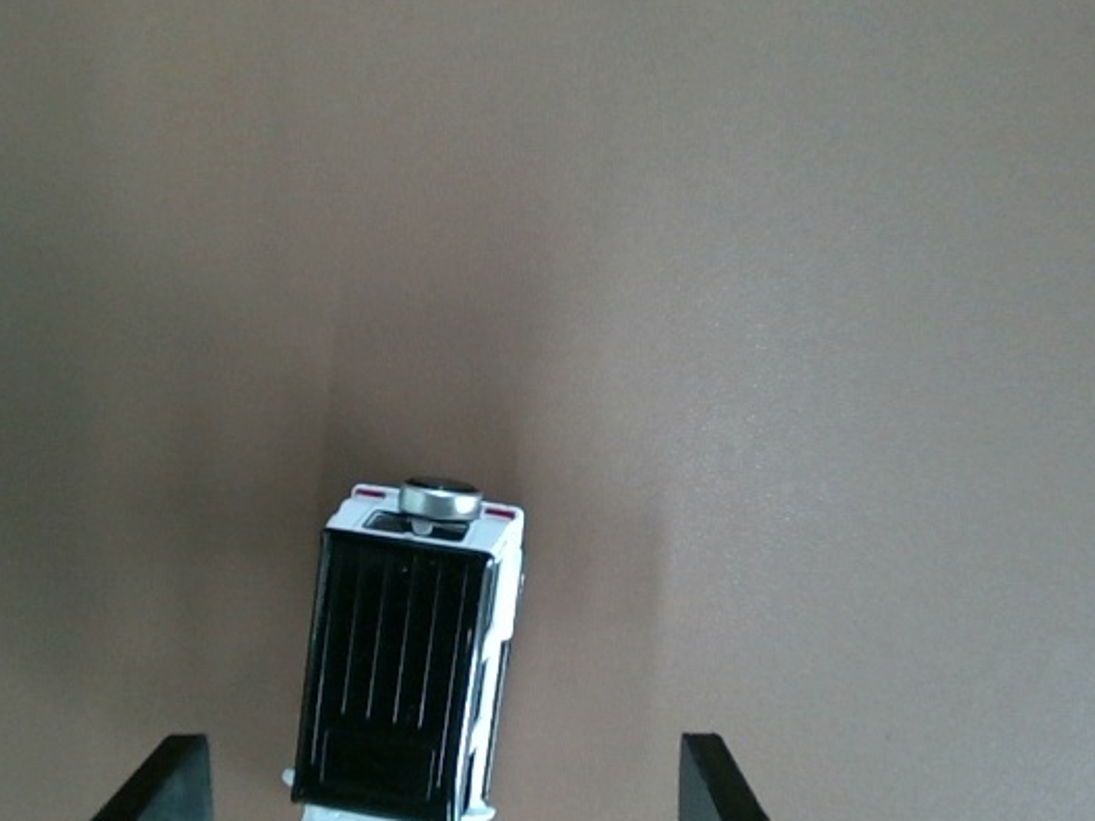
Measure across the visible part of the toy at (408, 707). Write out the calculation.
Physical size ≈ 5.3 cm
Endpoints: (303, 694), (497, 718)
Size in the image = √((497 - 303)² + (718 - 694)²) = 195 px
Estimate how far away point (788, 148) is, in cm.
22.8
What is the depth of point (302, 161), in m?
0.240
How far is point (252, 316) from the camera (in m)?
0.244
